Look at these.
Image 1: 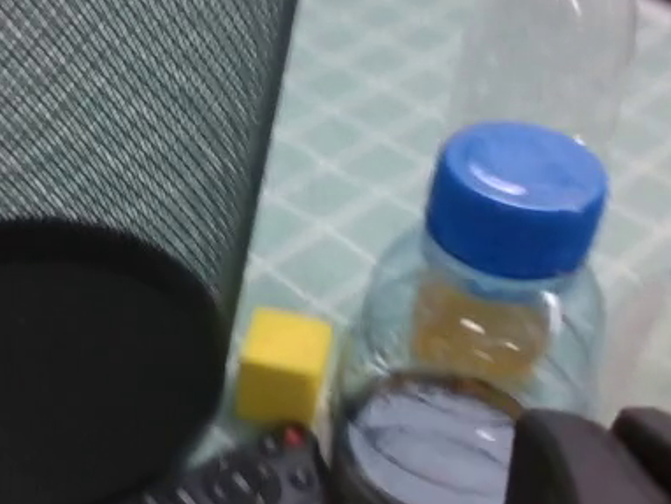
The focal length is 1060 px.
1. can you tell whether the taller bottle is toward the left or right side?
right
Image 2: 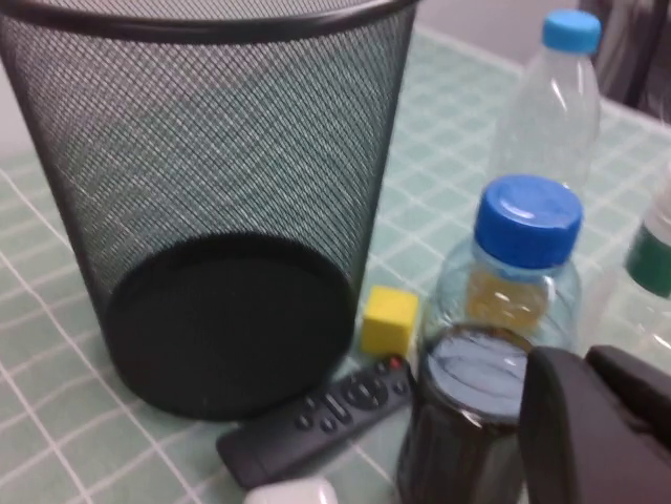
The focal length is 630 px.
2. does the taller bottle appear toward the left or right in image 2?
right
